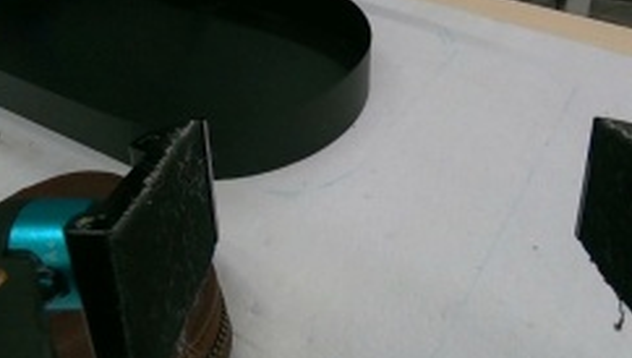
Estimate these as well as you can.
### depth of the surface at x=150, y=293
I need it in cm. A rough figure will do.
9 centimetres

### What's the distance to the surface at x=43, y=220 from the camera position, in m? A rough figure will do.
0.09 metres

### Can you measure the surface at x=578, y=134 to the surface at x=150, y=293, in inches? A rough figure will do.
10 inches

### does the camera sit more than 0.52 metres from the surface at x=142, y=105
no

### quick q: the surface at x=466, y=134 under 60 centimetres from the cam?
yes

